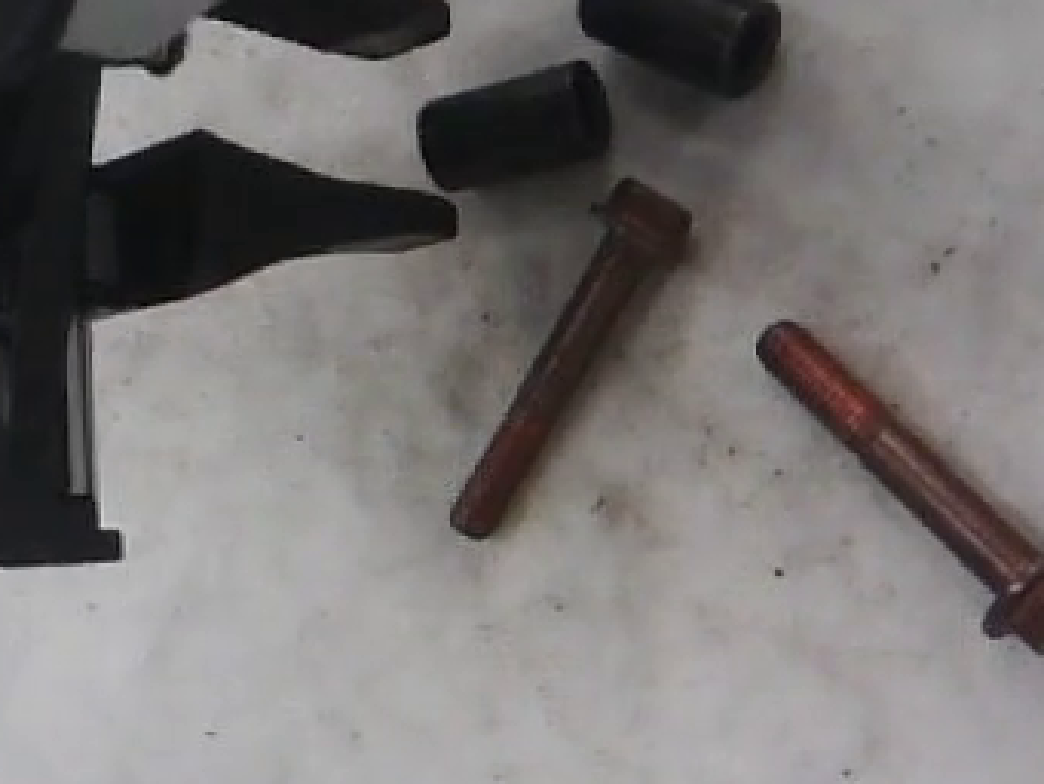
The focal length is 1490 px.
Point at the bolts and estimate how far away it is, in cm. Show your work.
Pixel: (570, 356)
Opposite edges: (491, 534), (660, 197)
Span in the image = √((660 − 491)² + (534 − 197)²) = 377 px
True span ≈ 7.1 cm
Distance = focal length × true span / span in the image = 1490 × 7.1 / 377 = 28.1 cm
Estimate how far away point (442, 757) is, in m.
0.30
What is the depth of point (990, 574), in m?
0.24
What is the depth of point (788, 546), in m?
0.27
